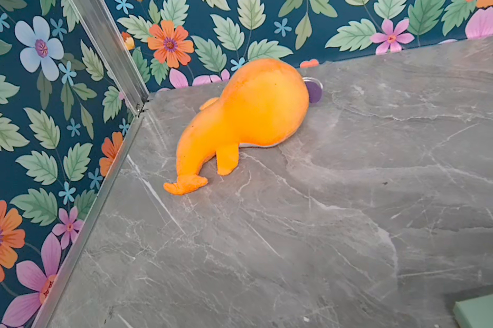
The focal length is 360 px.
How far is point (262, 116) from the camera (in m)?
0.454
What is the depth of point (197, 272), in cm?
40.2
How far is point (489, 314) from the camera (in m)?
0.269
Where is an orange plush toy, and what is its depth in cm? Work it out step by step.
Position in the image: (245, 118)
Edge pixels: (171, 193), (297, 71)
Size in the image = √((297 − 171)² + (193 − 71)²) = 175 px
Real size ≈ 22.7 cm
Depth = focal length × real size / size in the image = 360 × 22.7 / 175 = 46.7 cm
